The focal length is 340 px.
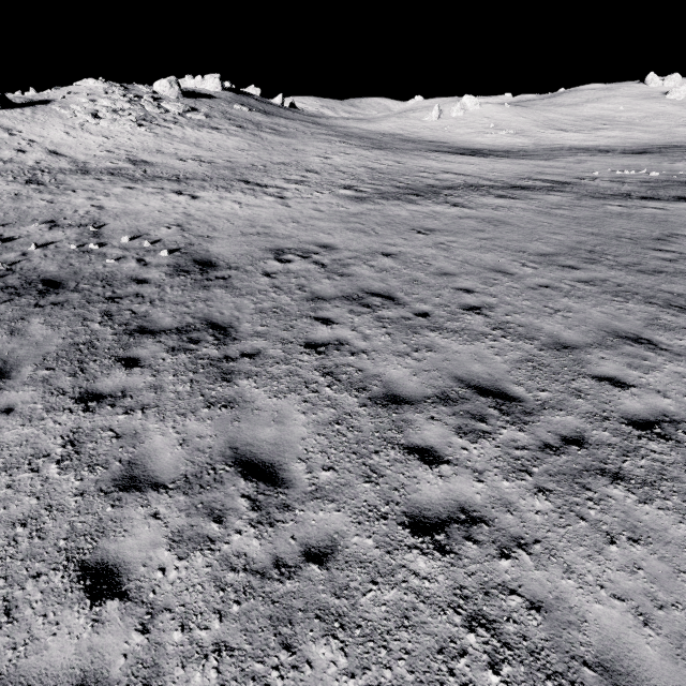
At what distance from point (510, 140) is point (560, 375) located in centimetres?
5845

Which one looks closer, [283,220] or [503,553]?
[503,553]

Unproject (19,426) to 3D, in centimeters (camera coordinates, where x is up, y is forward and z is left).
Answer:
(-131, 542, 511)

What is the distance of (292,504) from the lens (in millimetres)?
4383

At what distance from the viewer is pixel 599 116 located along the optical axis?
63.8m

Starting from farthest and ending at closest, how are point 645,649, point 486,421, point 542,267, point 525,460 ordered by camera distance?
1. point 542,267
2. point 486,421
3. point 525,460
4. point 645,649

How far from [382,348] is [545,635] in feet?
15.9

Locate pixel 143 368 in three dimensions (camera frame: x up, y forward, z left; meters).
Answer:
(-0.49, 6.63, 3.86)

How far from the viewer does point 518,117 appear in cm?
6006

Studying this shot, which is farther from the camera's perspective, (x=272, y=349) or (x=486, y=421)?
(x=272, y=349)

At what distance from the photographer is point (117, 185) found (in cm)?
1980

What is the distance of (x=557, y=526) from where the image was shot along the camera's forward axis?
415 cm

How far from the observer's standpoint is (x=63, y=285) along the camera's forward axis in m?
9.62

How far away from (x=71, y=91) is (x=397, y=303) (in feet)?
156

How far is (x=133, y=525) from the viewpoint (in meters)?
4.15

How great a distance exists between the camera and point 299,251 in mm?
11992

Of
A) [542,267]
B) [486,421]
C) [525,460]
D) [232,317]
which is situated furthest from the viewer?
[542,267]

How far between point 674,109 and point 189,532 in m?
100

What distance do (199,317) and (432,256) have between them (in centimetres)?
761

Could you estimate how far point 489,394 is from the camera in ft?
19.9

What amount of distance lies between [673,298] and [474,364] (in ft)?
22.1

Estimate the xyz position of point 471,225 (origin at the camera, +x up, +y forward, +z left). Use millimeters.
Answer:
(4948, 14461, -5400)

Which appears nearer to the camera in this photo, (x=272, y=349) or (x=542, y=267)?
(x=272, y=349)
